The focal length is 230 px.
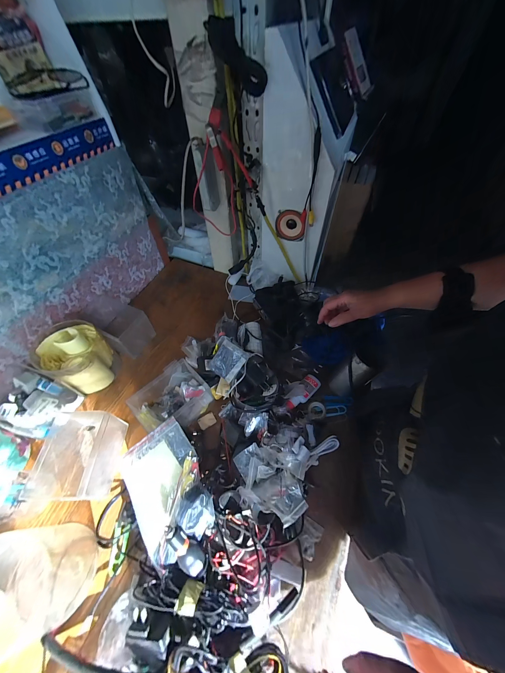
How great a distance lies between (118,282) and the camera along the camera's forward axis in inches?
25.47

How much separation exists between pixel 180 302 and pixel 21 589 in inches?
24.89

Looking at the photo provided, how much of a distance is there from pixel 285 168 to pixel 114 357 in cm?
93.4

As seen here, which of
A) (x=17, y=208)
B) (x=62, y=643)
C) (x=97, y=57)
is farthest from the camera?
(x=97, y=57)

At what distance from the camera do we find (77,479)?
1.480ft

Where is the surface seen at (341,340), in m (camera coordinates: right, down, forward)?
(0.196, 0.008, 0.515)

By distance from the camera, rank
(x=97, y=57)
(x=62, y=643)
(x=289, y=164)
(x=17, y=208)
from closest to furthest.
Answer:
(x=62, y=643), (x=17, y=208), (x=289, y=164), (x=97, y=57)

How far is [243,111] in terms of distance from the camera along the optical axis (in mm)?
454

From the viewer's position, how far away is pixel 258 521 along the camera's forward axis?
14.72 inches

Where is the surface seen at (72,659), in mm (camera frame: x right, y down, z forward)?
(-243, 435, 314)

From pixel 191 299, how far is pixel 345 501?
62.2 centimetres

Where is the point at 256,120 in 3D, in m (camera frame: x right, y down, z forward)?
(0.008, -0.435, 0.467)

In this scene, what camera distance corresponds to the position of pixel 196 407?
1.607 ft

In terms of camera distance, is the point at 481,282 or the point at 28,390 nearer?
the point at 481,282

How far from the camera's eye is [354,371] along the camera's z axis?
1.497ft

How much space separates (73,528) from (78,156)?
703 mm

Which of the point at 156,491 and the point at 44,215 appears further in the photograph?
the point at 44,215

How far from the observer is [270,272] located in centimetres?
67.5

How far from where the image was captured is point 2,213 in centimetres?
39.4

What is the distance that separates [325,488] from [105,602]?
386 millimetres

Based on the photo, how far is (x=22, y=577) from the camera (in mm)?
377

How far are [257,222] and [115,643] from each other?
32.37 inches

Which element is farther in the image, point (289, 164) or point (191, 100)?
point (289, 164)
